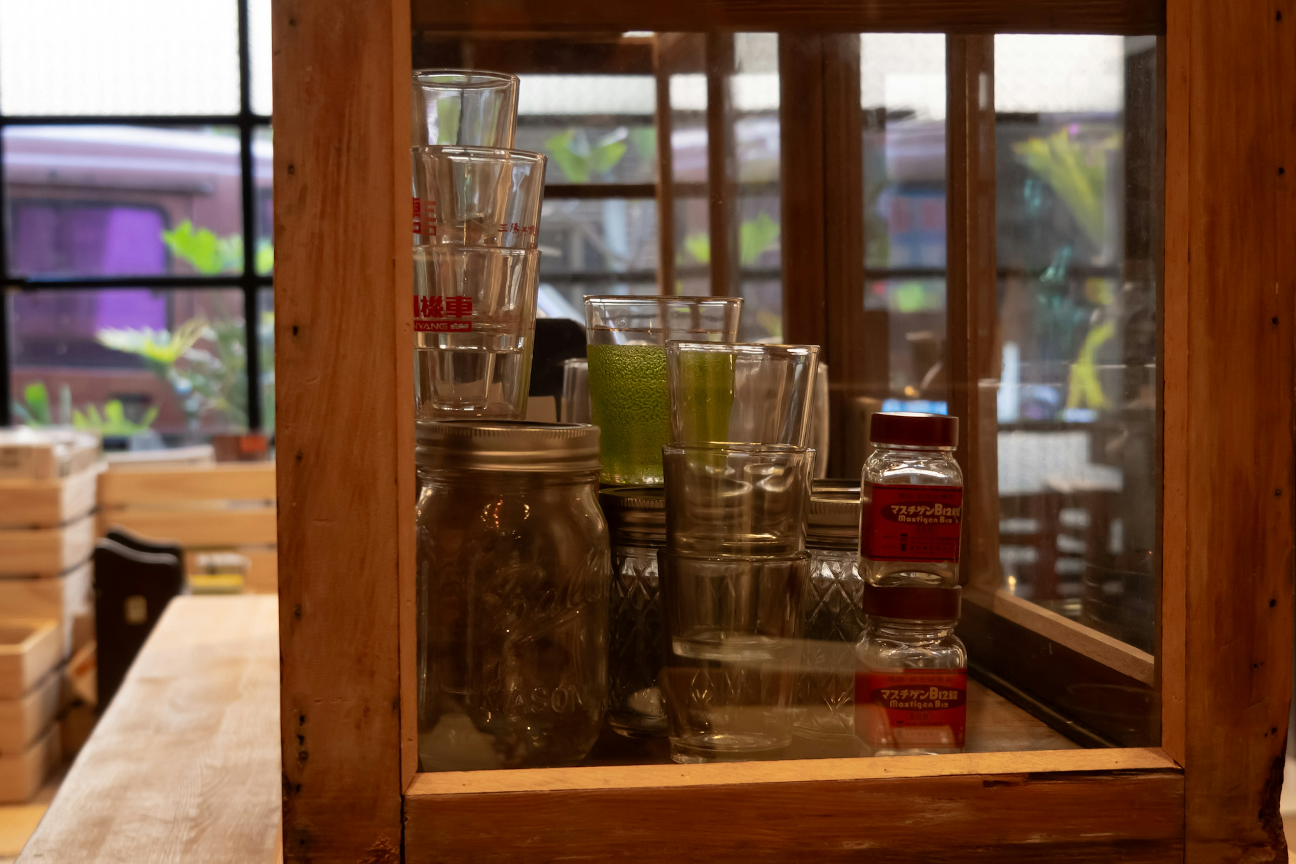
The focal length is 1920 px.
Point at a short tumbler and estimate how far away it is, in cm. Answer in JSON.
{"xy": [643, 372], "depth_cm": 102.9}
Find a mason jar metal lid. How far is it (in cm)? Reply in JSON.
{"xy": [507, 445], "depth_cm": 94.6}
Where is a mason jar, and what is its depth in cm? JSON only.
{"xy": [511, 594], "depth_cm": 95.0}
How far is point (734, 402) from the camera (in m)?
0.957
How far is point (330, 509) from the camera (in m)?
0.891
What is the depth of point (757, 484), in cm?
95.5
